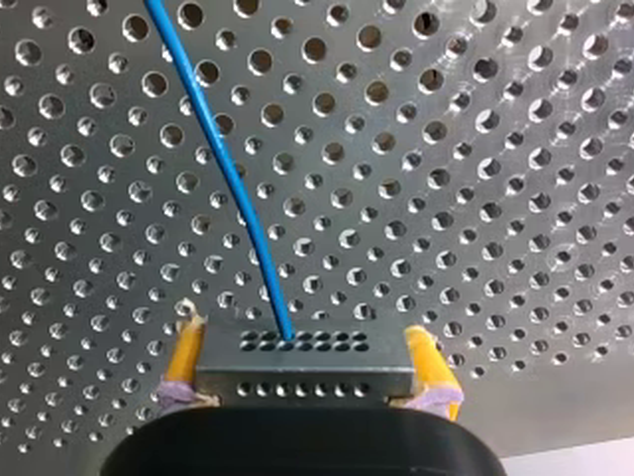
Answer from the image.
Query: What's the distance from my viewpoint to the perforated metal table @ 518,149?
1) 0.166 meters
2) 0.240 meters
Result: 2
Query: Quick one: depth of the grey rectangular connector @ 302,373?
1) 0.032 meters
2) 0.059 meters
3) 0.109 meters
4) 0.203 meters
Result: 3
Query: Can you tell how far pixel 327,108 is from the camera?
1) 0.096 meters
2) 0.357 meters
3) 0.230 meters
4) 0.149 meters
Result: 3
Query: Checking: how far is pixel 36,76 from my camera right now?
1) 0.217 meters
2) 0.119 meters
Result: 1
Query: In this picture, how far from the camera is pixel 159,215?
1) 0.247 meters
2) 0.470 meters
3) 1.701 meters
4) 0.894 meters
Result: 1
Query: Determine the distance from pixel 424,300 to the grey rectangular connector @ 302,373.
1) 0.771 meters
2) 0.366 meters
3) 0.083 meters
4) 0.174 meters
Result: 4
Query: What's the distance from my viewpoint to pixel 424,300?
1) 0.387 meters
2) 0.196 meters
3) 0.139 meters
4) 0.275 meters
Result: 4
